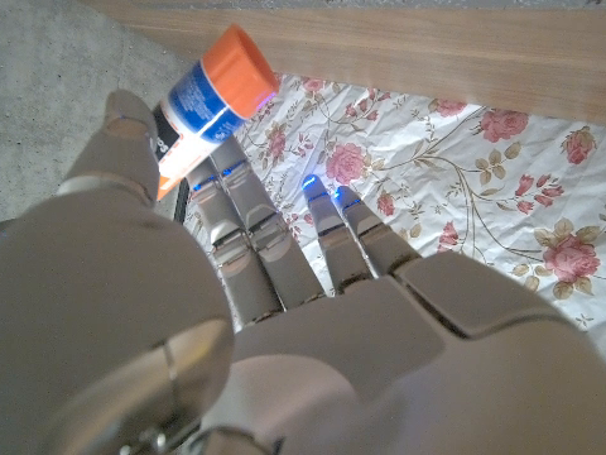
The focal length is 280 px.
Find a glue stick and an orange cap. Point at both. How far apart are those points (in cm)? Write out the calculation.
Glue stick: at (215, 99), depth ≈ 10.2 cm
Orange cap: at (240, 75), depth ≈ 9.8 cm
Gap across the image ≈ 1.2 cm
Depth gap = 10.2 − 9.8 = 0.4 cm
Total distance = √(gap across the image² + depth gap²) = √(1.2² + 0.4²) = 1.3 cm
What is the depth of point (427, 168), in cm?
50.1
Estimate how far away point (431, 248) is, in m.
0.490
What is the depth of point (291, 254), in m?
0.114
